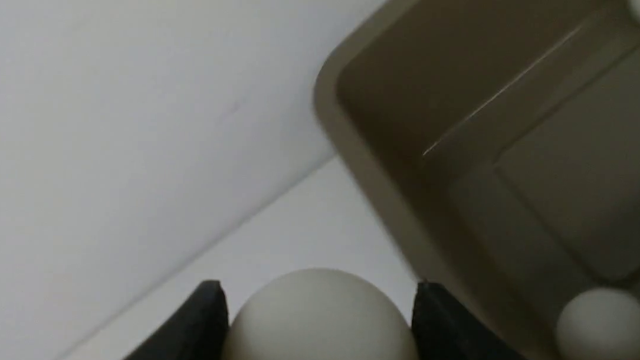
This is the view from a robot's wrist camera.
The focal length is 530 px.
The table tennis ball near (320, 343) is how far from the camera?
Around 9.7 centimeters
closer to camera: the point at (429, 238) or the point at (621, 143)?
The point at (429, 238)
Can you see whether the point at (483, 44) or the point at (58, 36) is farther from the camera?
The point at (483, 44)
Distance of the point at (427, 100) from the lens?
Around 31.5 centimeters
Depth of the point at (233, 231) from the viewer?
Around 37.7 centimeters
Estimate how far from the lens the point at (142, 316) is.
Around 37.7 centimeters
I want to know how far the point at (142, 316) is from the table tennis ball near (320, 343).
Around 31.4 centimeters
